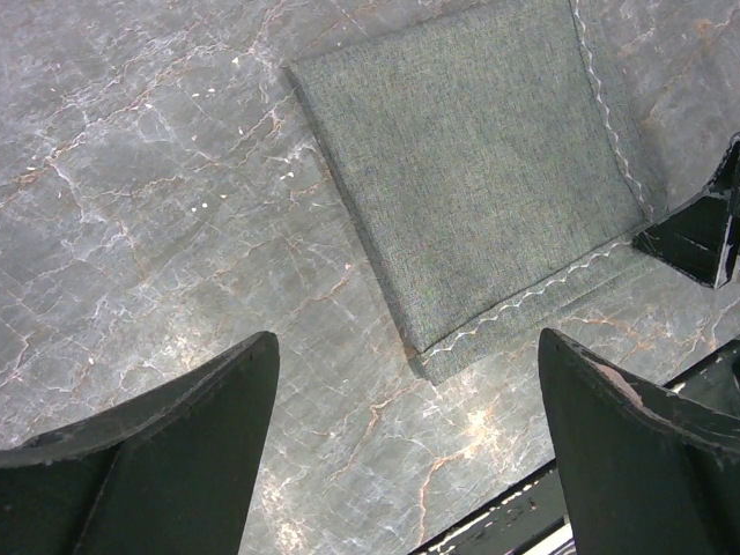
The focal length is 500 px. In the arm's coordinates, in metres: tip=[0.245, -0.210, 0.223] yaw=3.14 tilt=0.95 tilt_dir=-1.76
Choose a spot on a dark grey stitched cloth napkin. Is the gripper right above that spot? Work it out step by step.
Dark grey stitched cloth napkin: at (467, 112)
Spot straight below the gripper: (333, 317)
Offset right in the image: about 0.100 m
Offset up in the image: about 0.153 m
Image right, in the arm's axes = (cos(yaw), sin(yaw)) = (cos(3.14), sin(3.14)) = (-1.000, 0.002)
Image up, in the arm's axes = (-sin(yaw), cos(yaw)) = (-0.002, -1.000)
Move = offset right * image right + offset up * image up = 0.100 * (-1.000, 0.002) + 0.153 * (-0.002, -1.000) = (-0.100, -0.153) m
New position = tip + move = (0.245, -0.210) + (-0.100, -0.153) = (0.145, -0.363) m
Length of the move = sqrt((-0.100)^2 + (-0.153)^2) = 0.183 m
Lined up (within 0.02 m)? 0.183 >= 0.02, so no
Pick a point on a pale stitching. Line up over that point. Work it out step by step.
Pale stitching: at (600, 254)
Spot straight below the gripper: (333, 317)
Offset right in the image: about 0.214 m
Offset up in the image: about 0.047 m
Image right, in the arm's axes = (cos(yaw), sin(yaw)) = (cos(3.14), sin(3.14)) = (-1.000, 0.002)
Image up, in the arm's axes = (-sin(yaw), cos(yaw)) = (-0.002, -1.000)
Move = offset right * image right + offset up * image up = 0.214 * (-1.000, 0.002) + 0.047 * (-0.002, -1.000) = (-0.214, -0.047) m
New position = tip + move = (0.245, -0.210) + (-0.214, -0.047) = (0.031, -0.257) m
Length of the move = sqrt((-0.214)^2 + (-0.047)^2) = 0.219 m
Already lined up (within 0.02 m)? 0.219 >= 0.02, so no
